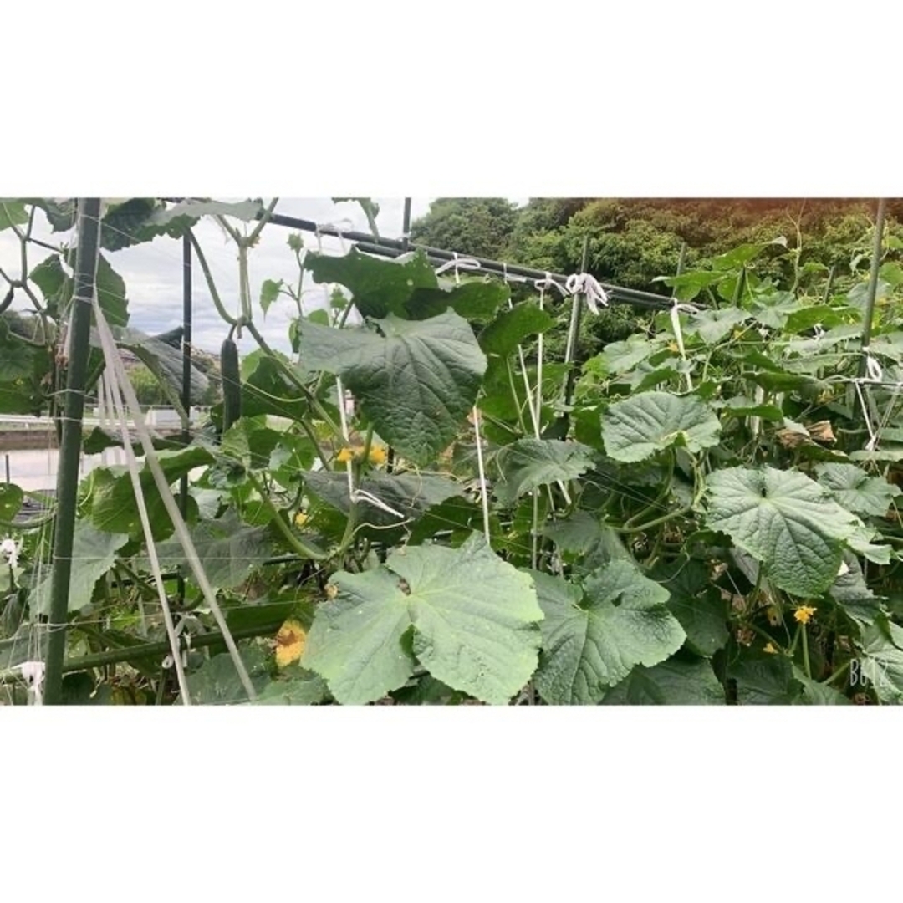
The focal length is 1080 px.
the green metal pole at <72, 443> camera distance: 6 feet
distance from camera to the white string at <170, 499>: 6 feet
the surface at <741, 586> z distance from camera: 7 feet
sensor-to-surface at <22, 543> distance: 6 feet
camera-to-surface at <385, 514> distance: 6 feet
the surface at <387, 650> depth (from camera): 5 feet
